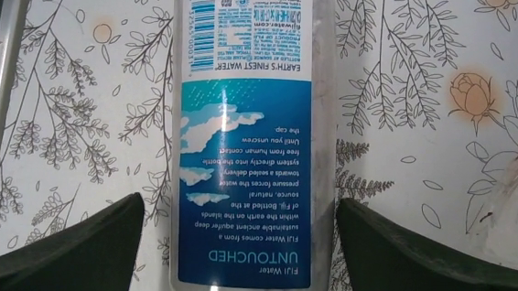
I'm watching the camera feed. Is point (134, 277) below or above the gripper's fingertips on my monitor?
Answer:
below
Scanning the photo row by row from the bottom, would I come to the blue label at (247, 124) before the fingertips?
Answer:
nope
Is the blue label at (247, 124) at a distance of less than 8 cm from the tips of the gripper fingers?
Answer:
yep
